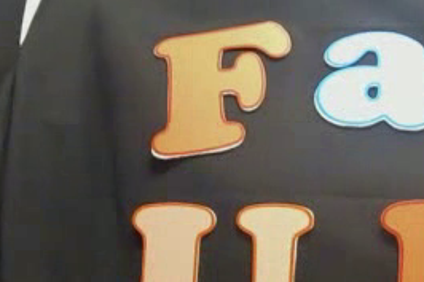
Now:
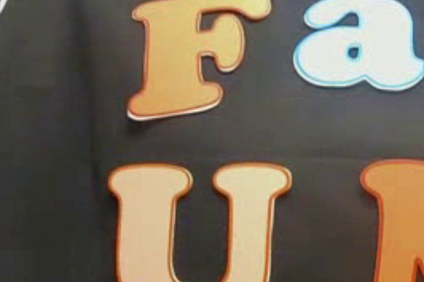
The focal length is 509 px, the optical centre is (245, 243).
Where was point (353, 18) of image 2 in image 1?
[371, 57]
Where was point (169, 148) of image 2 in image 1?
[193, 187]
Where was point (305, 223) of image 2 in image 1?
[326, 262]
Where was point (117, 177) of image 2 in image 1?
[141, 215]
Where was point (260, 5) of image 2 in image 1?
[280, 43]
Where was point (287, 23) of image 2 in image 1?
[307, 61]
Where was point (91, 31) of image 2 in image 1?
[113, 65]
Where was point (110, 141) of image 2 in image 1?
[134, 178]
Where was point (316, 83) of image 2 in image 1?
[336, 123]
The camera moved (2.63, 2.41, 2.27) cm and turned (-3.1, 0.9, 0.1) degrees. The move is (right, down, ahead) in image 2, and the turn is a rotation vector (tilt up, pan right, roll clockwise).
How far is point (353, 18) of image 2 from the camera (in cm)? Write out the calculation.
Same point in image 1: (371, 57)
Lens distortion: too large to triangulate
Depth ≈ 84.0 cm
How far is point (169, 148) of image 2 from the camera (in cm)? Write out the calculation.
Same point in image 1: (193, 187)
Lens distortion: too large to triangulate
Depth ≈ 88.1 cm
